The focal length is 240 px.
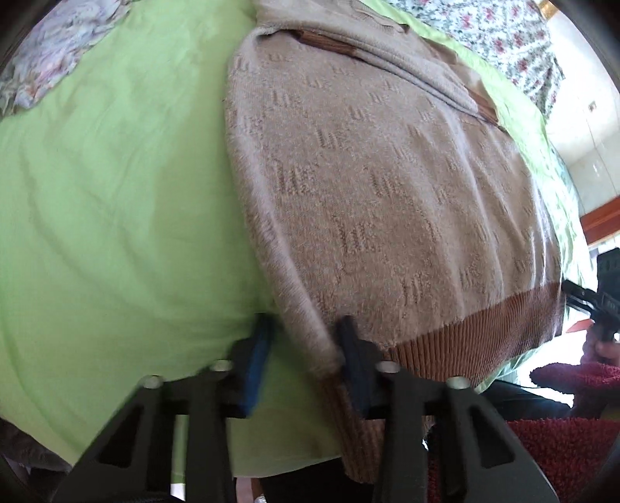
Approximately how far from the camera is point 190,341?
9.0cm

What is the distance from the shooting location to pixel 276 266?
0.327 ft

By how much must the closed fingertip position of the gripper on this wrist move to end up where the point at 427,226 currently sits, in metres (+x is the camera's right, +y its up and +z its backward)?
(0.076, 0.055, -0.002)

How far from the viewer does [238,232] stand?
0.104m

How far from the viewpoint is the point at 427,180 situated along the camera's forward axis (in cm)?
14.9

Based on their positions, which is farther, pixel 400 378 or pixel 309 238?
pixel 309 238

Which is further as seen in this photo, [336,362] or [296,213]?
[296,213]

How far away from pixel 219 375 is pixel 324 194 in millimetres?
98

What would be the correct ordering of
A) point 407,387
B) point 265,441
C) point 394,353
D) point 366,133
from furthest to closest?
point 366,133 → point 394,353 → point 265,441 → point 407,387

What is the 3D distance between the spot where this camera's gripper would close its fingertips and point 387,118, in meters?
0.158

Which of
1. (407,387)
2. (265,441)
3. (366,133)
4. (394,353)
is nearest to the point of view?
(407,387)

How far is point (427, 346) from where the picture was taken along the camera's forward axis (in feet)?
0.385

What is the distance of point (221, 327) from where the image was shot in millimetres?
96

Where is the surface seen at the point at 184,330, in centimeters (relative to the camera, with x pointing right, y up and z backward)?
(-5.2, -3.0, -9.0)

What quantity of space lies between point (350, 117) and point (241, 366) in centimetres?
15.9

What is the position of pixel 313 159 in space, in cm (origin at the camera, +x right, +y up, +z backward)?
(0.5, 5.6, -12.6)

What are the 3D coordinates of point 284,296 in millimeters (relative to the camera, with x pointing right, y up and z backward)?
(-8, -15, -97)

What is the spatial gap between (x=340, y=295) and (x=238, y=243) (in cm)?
5.2

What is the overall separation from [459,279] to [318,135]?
129mm

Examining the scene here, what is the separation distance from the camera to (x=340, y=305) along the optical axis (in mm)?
108

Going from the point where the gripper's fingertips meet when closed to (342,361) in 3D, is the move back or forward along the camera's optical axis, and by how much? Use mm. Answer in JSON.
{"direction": "back", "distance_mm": 39}

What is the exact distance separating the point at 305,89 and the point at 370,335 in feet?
0.539

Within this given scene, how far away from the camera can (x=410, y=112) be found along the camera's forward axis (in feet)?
0.546

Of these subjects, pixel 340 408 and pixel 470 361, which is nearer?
pixel 340 408

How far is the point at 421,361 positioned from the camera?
0.375ft

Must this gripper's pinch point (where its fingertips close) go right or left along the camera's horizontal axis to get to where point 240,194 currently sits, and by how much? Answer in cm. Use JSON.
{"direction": "left", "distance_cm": 3.0}

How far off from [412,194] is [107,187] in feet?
0.577
